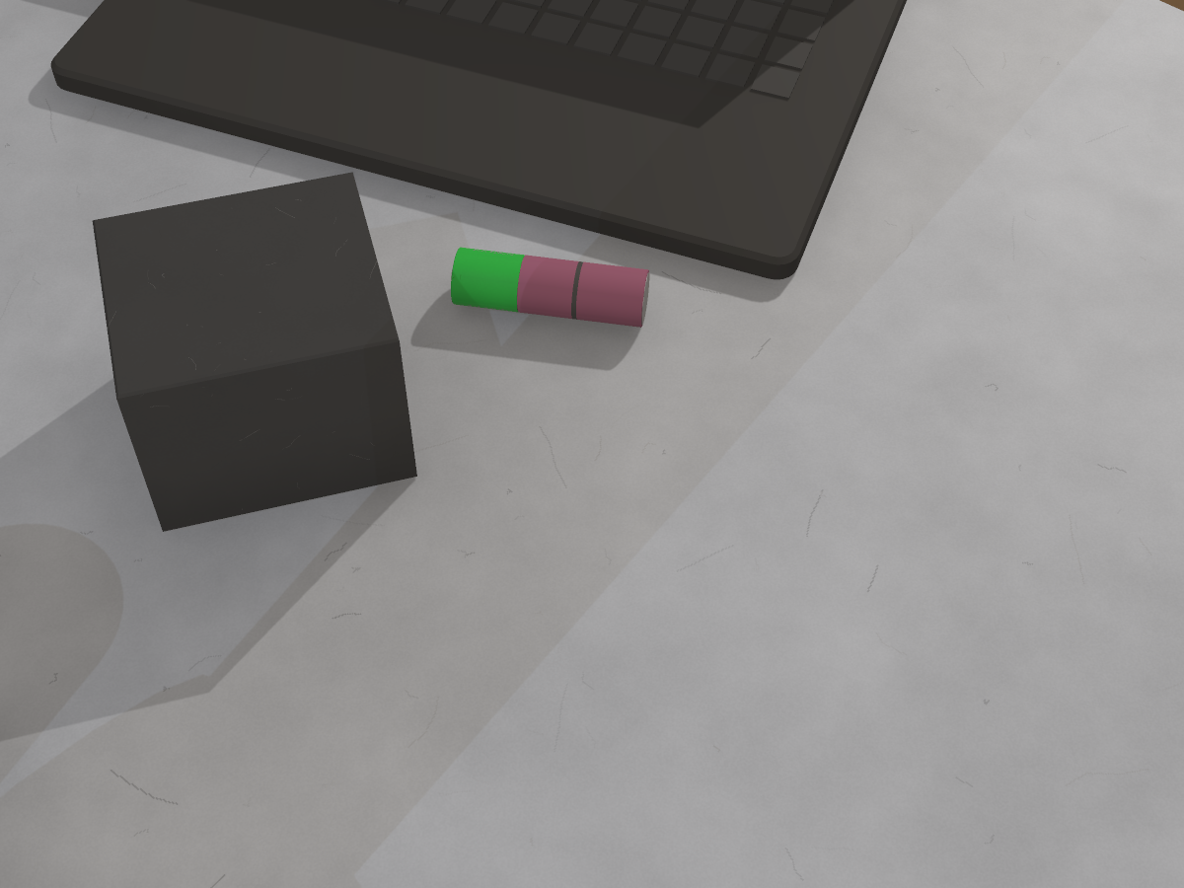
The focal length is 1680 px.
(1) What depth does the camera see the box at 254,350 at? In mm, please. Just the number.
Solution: 512
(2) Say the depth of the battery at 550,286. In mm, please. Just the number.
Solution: 601
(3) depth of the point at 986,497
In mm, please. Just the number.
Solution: 567
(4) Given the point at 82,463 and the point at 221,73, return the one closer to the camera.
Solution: point at 82,463
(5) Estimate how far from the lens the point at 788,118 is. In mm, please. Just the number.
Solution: 665
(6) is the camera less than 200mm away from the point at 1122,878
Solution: No
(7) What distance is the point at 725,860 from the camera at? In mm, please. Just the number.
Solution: 487
